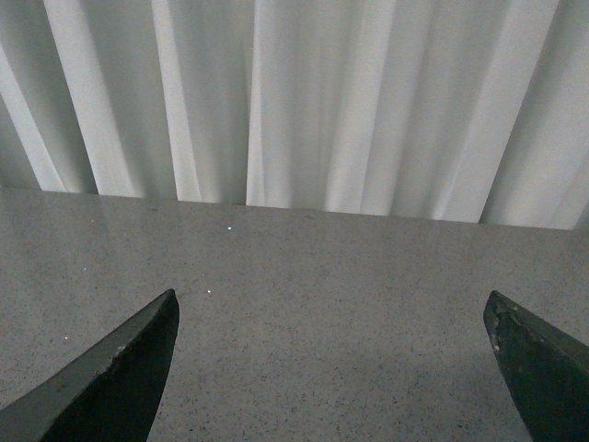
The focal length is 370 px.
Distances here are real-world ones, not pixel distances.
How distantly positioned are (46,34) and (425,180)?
0.672m

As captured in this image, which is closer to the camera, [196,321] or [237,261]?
[196,321]

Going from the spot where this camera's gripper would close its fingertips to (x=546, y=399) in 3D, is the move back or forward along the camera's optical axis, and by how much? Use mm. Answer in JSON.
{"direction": "back", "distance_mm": 23}

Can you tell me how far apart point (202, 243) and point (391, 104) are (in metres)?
0.364

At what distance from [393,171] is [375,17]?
0.240 m

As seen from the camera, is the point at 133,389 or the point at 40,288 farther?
the point at 40,288

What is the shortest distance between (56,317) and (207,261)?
0.197 m

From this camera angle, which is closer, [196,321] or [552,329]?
[552,329]

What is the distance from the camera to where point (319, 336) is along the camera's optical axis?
427 millimetres

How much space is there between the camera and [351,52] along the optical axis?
539 mm

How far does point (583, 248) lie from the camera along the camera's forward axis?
600 mm

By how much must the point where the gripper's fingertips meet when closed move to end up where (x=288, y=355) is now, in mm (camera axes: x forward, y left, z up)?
(301, 15, -121)

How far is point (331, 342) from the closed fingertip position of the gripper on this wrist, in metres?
0.340

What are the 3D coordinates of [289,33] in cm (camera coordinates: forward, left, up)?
(52.0, 0.6, 27.4)

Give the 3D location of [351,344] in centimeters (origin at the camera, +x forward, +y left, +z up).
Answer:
(41.8, -6.5, -13.5)

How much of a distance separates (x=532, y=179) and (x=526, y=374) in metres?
0.637

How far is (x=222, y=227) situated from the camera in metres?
0.620

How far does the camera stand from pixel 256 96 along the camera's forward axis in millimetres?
561

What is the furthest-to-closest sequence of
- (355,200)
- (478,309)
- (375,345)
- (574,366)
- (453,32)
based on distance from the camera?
(355,200)
(453,32)
(478,309)
(375,345)
(574,366)

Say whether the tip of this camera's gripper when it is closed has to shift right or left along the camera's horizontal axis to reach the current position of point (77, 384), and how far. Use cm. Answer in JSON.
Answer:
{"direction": "left", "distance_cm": 4.7}

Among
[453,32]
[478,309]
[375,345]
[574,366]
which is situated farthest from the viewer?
[453,32]

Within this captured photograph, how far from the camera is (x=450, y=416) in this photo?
1.133 feet

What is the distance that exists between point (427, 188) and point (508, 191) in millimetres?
137

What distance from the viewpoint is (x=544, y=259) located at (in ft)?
1.874

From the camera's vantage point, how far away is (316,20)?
528 mm

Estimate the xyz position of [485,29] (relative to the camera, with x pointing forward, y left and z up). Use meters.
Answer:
(0.509, -0.268, 0.276)

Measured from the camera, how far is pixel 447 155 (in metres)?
0.620
